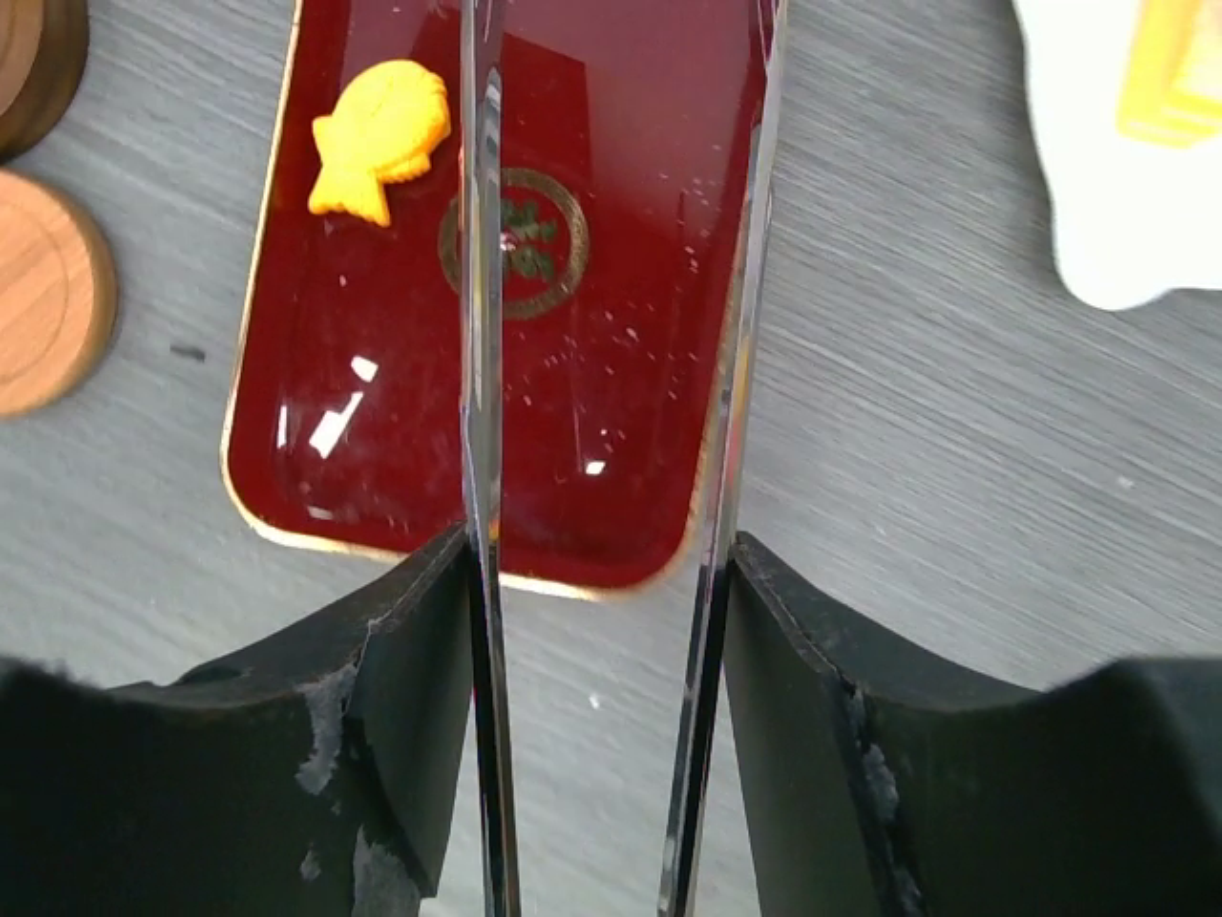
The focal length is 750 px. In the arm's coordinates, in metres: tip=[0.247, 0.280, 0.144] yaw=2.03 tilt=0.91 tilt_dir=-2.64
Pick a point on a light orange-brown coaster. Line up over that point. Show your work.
Light orange-brown coaster: pixel (58, 268)
Going straight down, the gripper lands at: (624, 520)
Error right in the image: about -0.203 m
Error up in the image: about 0.087 m
Image right, in the arm's axes = (cos(yaw), sin(yaw)) = (cos(2.03), sin(2.03)) = (-0.443, 0.896)
Image up, in the arm's axes = (-sin(yaw), cos(yaw)) = (-0.896, -0.443)
Move = error right * image right + error up * image up = -0.203 * (-0.443, 0.896) + 0.087 * (-0.896, -0.443) = (0.012, -0.220) m
Goal = tip + move = (0.247, 0.280) + (0.012, -0.220) = (0.259, 0.060) m
Distance to move = sqrt(0.012^2 + (-0.220)^2) = 0.220 m
Lined up before the move (within 0.02 m)? 0.220 >= 0.02, so no
